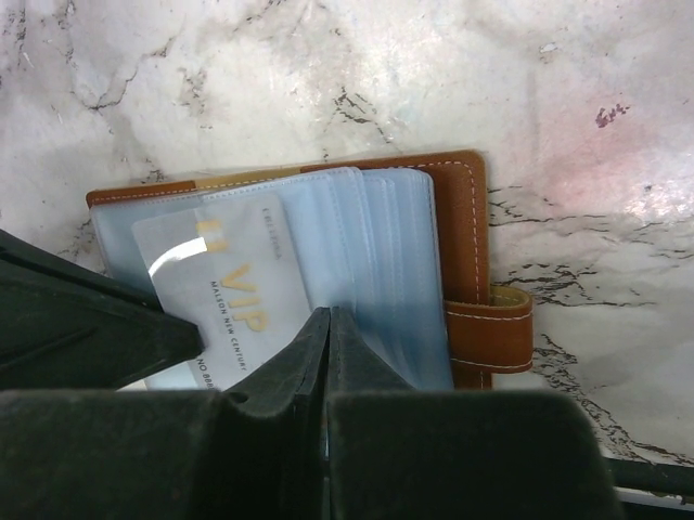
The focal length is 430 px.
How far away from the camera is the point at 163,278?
15.4 centimetres

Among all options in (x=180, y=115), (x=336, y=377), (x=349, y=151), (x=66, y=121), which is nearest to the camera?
(x=336, y=377)

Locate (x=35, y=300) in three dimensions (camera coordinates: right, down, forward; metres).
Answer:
(-0.099, 0.012, 0.132)

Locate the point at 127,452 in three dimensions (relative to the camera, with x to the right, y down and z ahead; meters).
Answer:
(-0.016, 0.014, 0.031)

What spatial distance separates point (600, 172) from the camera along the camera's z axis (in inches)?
4.33

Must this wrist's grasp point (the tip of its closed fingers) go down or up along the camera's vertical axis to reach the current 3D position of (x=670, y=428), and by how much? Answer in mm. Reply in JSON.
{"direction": "down", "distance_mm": 30}

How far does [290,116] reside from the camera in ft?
0.455

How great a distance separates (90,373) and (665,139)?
18.5 cm

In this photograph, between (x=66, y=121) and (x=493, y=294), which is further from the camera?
(x=66, y=121)

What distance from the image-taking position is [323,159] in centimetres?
13.9

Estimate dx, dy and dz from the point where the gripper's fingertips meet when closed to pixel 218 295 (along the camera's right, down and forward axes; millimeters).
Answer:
(-42, -8, 6)

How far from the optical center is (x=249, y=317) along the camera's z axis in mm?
156

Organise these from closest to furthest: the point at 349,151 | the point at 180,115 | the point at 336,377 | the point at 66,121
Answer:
1. the point at 336,377
2. the point at 349,151
3. the point at 180,115
4. the point at 66,121

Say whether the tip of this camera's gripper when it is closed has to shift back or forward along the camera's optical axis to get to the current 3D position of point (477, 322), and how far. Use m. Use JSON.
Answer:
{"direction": "back", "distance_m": 0.027}

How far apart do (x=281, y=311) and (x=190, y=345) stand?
38 mm

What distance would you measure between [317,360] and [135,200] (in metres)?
0.109

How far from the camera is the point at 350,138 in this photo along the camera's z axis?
0.133 m

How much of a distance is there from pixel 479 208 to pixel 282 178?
0.063 metres

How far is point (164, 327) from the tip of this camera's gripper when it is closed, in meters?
0.061

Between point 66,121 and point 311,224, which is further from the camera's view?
point 66,121

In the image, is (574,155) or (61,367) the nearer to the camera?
(574,155)

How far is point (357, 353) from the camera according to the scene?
9.8cm

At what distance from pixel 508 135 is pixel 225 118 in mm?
94

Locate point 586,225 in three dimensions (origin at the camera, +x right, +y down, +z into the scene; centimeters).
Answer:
(6.5, -1.0, 11.6)

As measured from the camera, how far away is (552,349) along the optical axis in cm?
13.1

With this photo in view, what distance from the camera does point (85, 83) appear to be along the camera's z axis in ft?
0.553

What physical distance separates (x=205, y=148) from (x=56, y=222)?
10.6cm
